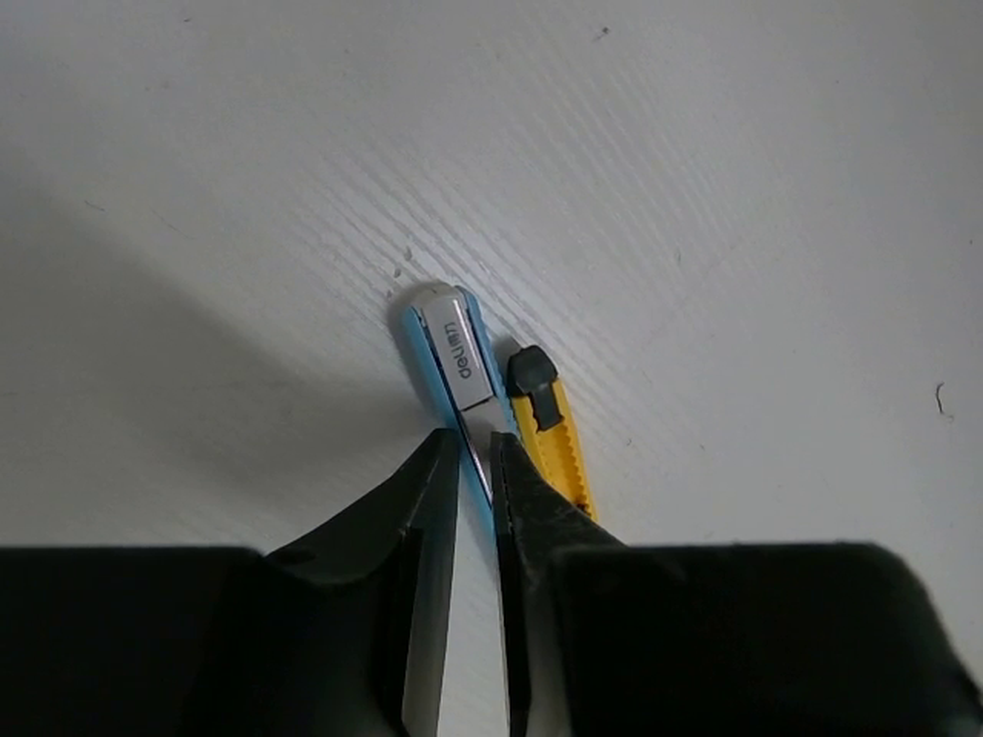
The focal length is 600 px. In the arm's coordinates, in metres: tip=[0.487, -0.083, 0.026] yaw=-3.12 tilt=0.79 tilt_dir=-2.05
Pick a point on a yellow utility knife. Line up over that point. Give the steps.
Yellow utility knife: pixel (544, 418)
Going straight down, the gripper lands at: (469, 440)
Offset right in the image ~ 0.019 m
Offset up in the image ~ 0.005 m
Image right, in the arm's axes = (cos(yaw), sin(yaw)) = (cos(-3.12), sin(-3.12)) = (-1.000, -0.022)
Image up, in the arm's axes = (-sin(yaw), cos(yaw)) = (0.022, -1.000)
Move = offset right * image right + offset up * image up = 0.019 * (-1.000, -0.022) + 0.005 * (0.022, -1.000) = (-0.019, -0.005) m
New position = tip + move = (0.487, -0.083) + (-0.019, -0.005) = (0.468, -0.088) m
Length of the move = sqrt((-0.019)**2 + (-0.005)**2) = 0.01965 m
Lined up before the move (within 0.02 m)? 0.01965 < 0.02, so yes
